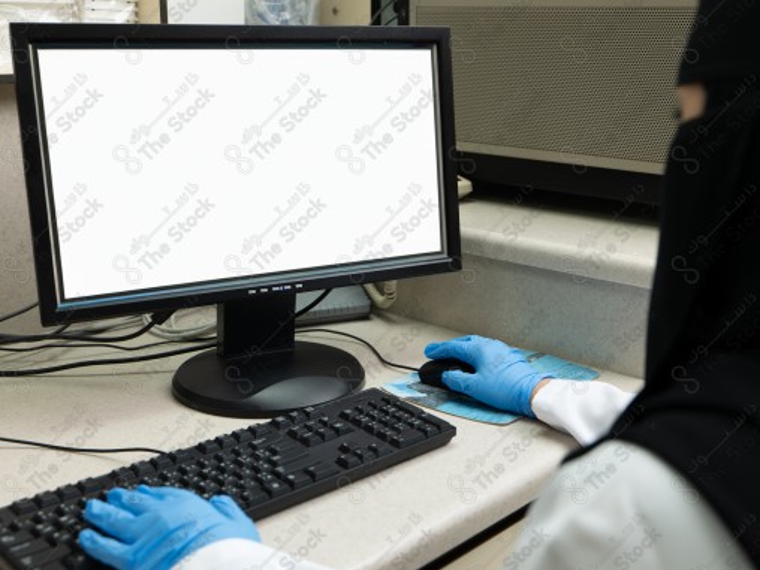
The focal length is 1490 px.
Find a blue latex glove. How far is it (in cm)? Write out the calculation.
Pixel: (157, 528)
Endpoints: (78, 540), (249, 518)
Span in the image = √((249 - 78)² + (540 - 518)²) = 172 px
True span ≈ 14.1 cm
Depth = focal length · true span / span in the image = 1490 · 14.1 / 172 = 122.1 cm
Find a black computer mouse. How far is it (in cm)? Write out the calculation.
Pixel: (439, 368)
Endpoints: (418, 376), (472, 365)
Span in the image = √((472 - 418)² + (376 - 365)²) = 55 px
True span ≈ 5.8 cm
Depth = focal length · true span / span in the image = 1490 · 5.8 / 55 = 157.1 cm
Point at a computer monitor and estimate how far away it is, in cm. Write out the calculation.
Pixel: (235, 186)
Endpoints: (29, 172), (455, 199)
Span in the image = √((455 - 29)² + (199 - 172)²) = 427 px
True span ≈ 42.9 cm
Depth = focal length · true span / span in the image = 1490 · 42.9 / 427 = 149.7 cm
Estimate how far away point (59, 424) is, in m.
1.44
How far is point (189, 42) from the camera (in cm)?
144.3
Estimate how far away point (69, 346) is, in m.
1.64
